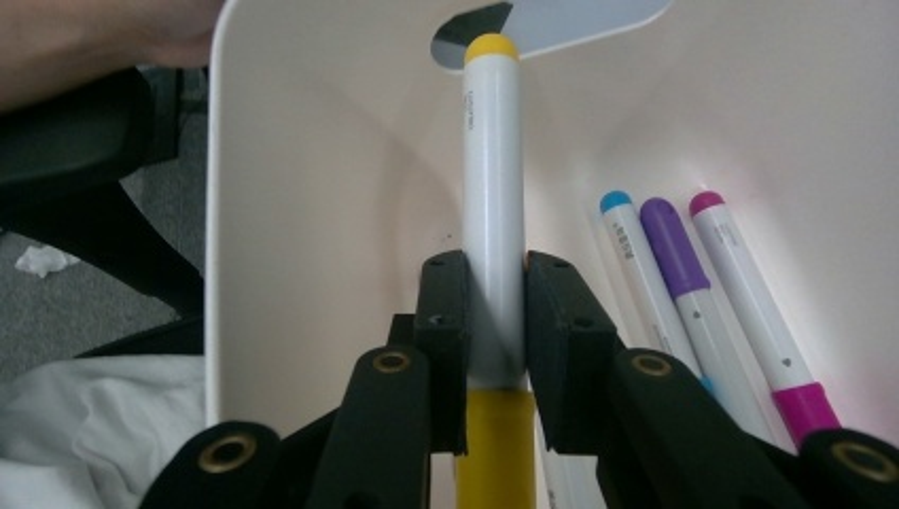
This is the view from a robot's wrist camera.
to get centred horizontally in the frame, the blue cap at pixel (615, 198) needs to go left.
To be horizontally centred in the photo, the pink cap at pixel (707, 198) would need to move left.
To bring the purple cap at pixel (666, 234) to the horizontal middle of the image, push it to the left.
